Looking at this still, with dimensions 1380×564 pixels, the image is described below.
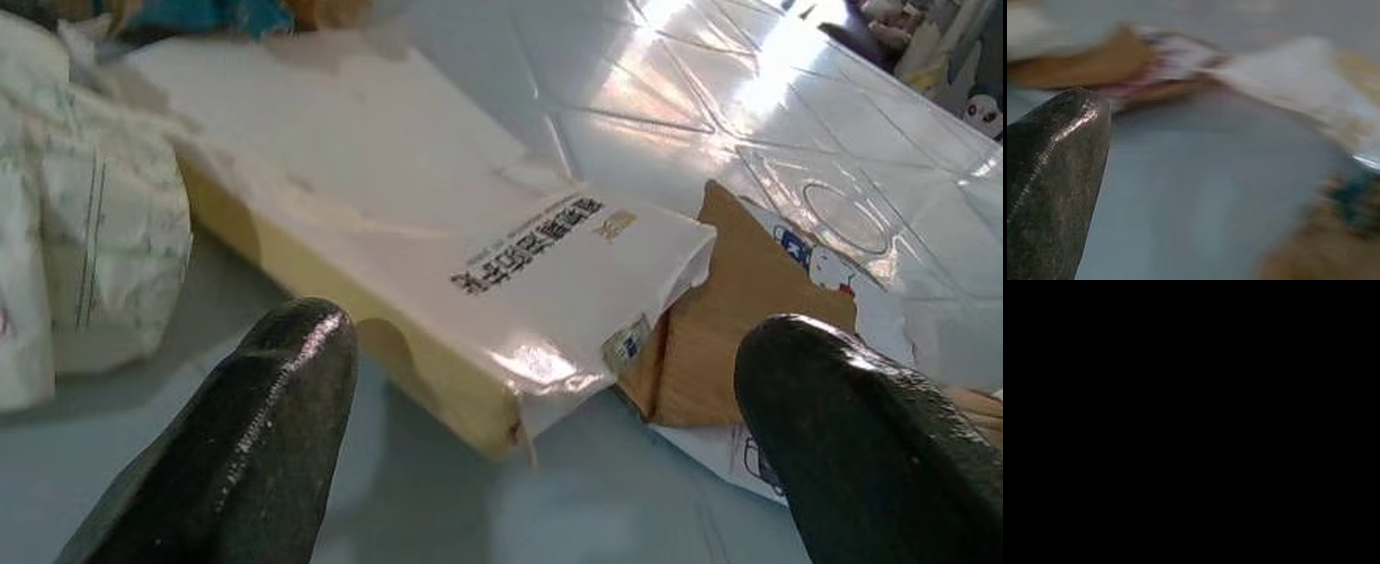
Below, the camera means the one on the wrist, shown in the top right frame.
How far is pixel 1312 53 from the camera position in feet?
0.983

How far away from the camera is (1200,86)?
11.76 inches

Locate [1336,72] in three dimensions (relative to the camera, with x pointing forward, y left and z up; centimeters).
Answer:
(28.6, -8.3, 4.0)

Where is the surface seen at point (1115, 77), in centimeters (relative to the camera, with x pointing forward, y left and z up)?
(31.1, 4.9, 3.9)

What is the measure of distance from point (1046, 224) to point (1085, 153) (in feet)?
0.063

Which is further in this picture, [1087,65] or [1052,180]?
[1087,65]

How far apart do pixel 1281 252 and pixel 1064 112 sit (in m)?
0.137

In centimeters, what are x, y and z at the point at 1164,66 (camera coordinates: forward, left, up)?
(32.4, 1.9, 4.8)

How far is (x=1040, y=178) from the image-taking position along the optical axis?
71mm

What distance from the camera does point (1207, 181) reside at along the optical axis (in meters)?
0.253

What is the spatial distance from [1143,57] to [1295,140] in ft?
0.381

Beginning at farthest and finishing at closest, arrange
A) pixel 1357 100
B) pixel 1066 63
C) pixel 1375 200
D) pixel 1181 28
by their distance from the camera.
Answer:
1. pixel 1181 28
2. pixel 1066 63
3. pixel 1357 100
4. pixel 1375 200

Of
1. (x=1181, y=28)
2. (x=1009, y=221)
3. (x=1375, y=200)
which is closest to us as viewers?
(x=1009, y=221)

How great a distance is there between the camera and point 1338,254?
180mm

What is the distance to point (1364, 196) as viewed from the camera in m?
0.193

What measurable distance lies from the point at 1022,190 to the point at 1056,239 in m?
0.011

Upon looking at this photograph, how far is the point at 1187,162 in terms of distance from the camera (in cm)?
26.6

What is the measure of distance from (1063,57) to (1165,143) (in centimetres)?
10.9

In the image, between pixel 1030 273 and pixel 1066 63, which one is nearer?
pixel 1030 273

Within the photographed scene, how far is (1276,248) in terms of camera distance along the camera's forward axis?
0.674 feet

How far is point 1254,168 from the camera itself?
10.34 inches

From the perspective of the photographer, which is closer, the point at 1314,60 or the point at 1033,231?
the point at 1033,231
